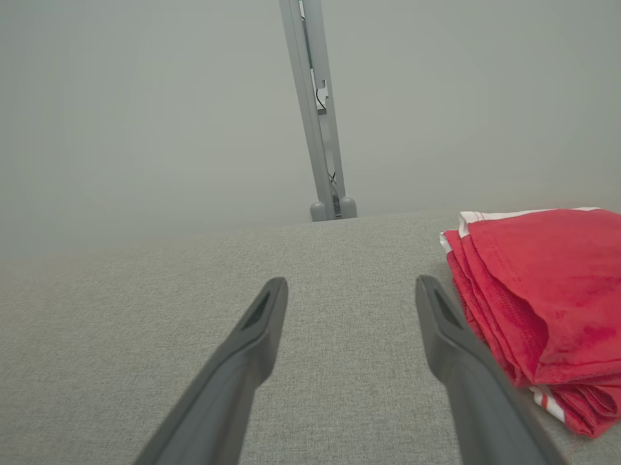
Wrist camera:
Question: How far is the garment @ x=587, y=303 from me, looking through this camera (m)? Leave out the unit.
Answer: 0.205

Question: Assess if the point at x=570, y=68 is at a larger distance from the camera than the point at x=7, y=316.
Answer: yes

Question: Along the viewing direction, how far away is the point at x=432, y=414 (m)? Leave out the unit.
Answer: 0.199

Question: How do the point at x=488, y=388 and the point at x=25, y=332 compare, which is closer to the camera?
Answer: point at x=488, y=388

